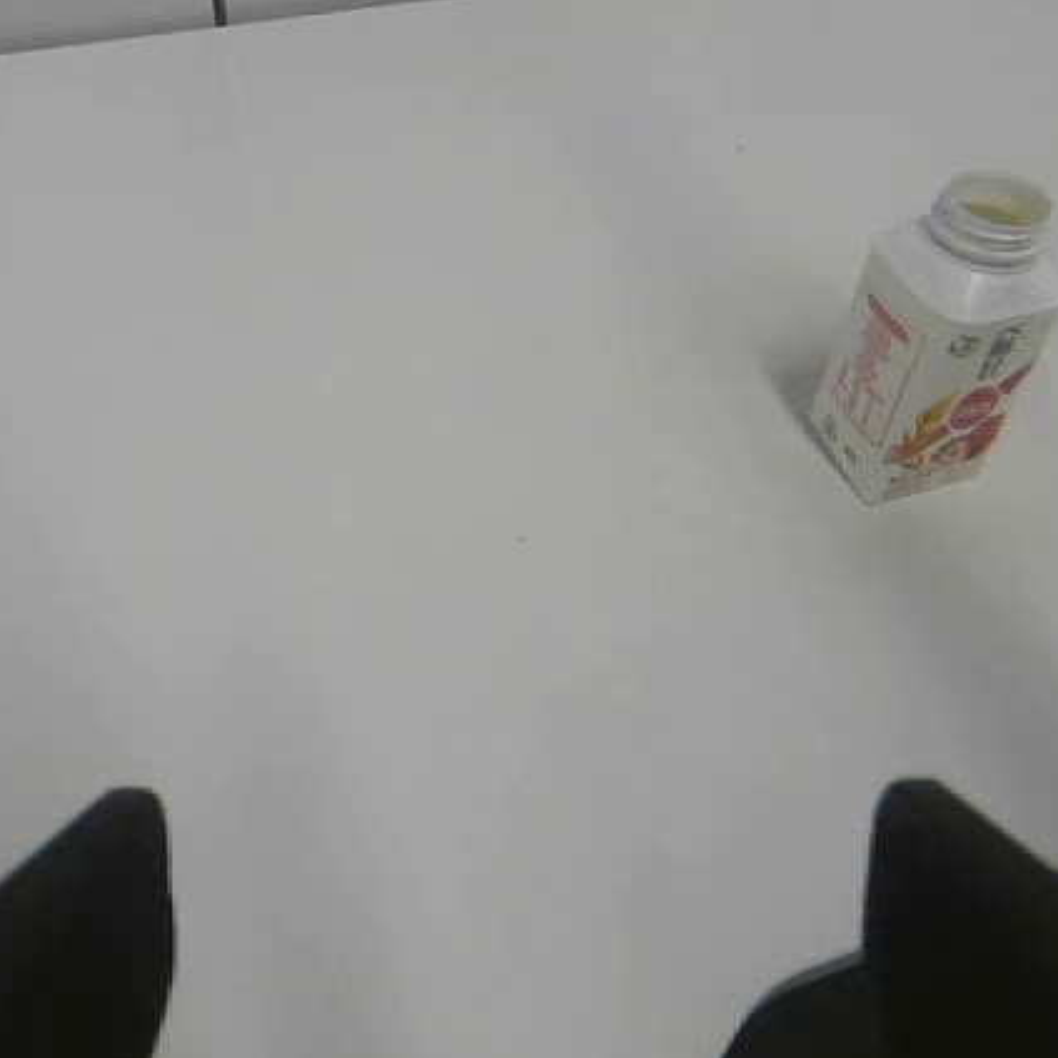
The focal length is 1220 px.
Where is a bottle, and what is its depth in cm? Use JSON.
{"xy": [959, 303], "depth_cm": 40.7}
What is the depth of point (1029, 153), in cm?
64.5
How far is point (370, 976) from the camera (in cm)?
35.6
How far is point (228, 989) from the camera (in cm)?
35.2
